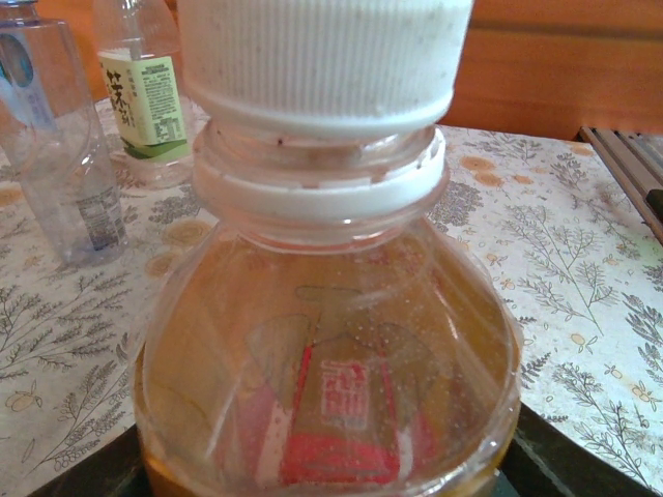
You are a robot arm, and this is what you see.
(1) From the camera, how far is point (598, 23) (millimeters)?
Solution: About 506 millimeters
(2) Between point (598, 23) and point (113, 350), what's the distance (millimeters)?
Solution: About 638 millimeters
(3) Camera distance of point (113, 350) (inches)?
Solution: About 9.1 inches
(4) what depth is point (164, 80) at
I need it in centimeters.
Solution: About 34.2 centimeters
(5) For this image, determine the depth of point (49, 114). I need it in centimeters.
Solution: About 23.2 centimeters
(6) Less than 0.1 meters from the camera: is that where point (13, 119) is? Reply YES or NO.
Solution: NO
